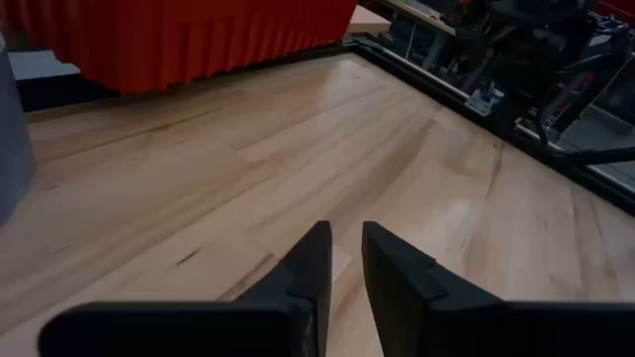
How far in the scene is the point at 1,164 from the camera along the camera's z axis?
0.669ft

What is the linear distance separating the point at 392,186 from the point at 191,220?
0.231 meters

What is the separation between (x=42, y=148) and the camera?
25.6 centimetres

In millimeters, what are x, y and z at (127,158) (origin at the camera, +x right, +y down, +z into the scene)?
(-168, -20, 279)

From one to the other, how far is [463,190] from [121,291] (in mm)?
403

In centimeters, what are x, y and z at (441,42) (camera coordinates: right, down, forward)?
(106.9, -123.1, 281.9)

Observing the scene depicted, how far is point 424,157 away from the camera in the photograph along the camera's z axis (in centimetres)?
47.3

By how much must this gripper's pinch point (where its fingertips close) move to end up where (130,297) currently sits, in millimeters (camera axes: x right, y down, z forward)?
(-127, 53, 87)

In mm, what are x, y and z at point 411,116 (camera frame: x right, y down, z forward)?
(163, -116, 575)

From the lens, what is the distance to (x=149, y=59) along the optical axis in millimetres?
273

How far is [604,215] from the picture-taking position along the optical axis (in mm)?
537

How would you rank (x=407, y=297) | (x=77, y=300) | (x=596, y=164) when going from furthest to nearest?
1. (x=596, y=164)
2. (x=77, y=300)
3. (x=407, y=297)

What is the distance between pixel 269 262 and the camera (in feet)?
0.821

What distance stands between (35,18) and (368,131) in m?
0.379

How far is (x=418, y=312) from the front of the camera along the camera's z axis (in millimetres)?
61

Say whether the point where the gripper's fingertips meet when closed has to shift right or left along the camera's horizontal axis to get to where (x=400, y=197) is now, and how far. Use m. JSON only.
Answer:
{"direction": "right", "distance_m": 0.083}

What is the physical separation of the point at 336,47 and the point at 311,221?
1.754ft

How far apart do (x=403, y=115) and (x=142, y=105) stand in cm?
40.6

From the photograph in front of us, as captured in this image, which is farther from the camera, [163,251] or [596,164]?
[596,164]

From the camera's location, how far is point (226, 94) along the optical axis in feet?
1.355

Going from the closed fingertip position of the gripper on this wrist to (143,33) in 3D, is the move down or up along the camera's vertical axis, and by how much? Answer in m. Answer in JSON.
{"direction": "up", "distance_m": 0.138}

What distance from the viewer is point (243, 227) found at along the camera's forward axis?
0.267m

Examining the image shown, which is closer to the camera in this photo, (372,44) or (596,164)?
(596,164)

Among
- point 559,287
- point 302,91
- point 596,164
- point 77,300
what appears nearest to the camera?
point 77,300

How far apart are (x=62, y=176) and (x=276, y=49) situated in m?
0.301

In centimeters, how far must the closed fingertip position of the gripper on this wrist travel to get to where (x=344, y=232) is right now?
19.5

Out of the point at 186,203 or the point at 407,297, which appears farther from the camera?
the point at 186,203
